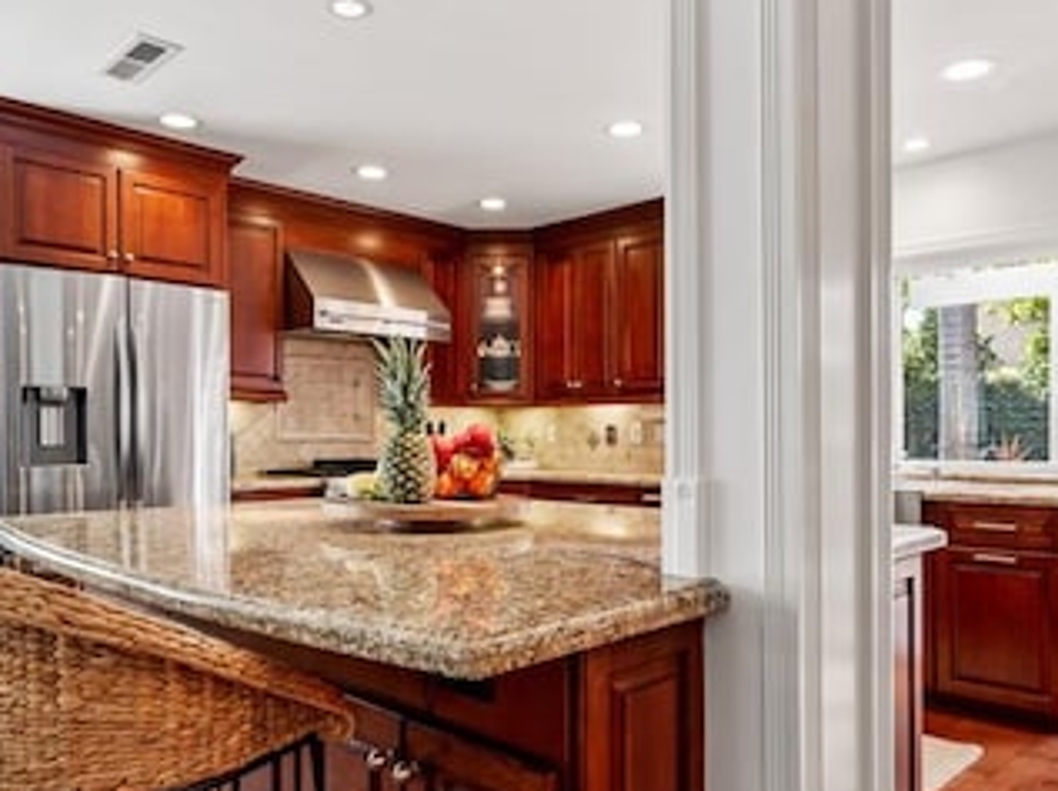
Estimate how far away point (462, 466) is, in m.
2.059
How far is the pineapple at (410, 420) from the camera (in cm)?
196.4
